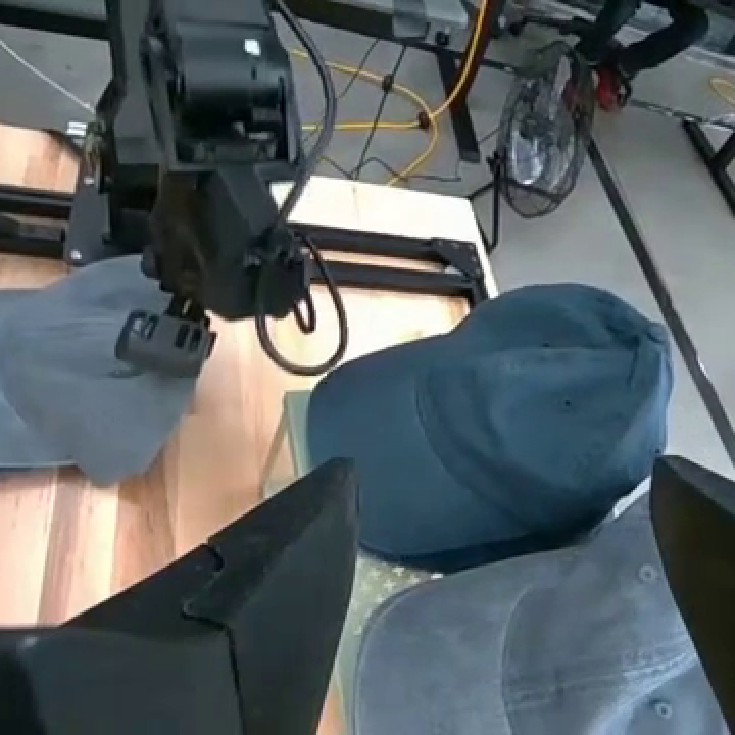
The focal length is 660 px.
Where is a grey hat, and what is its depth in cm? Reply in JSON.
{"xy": [3, 388], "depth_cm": 48.8}
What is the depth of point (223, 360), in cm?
63.7
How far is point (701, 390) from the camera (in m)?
2.239
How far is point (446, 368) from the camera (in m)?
0.425
